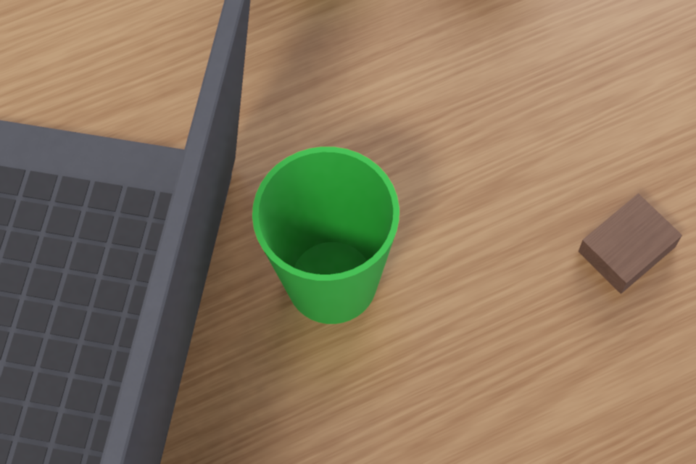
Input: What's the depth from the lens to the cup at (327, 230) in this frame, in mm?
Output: roughly 690 mm
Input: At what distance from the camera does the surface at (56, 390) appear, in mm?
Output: roughly 661 mm
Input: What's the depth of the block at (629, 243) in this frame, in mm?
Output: roughly 683 mm
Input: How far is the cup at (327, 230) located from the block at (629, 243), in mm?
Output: roughly 165 mm
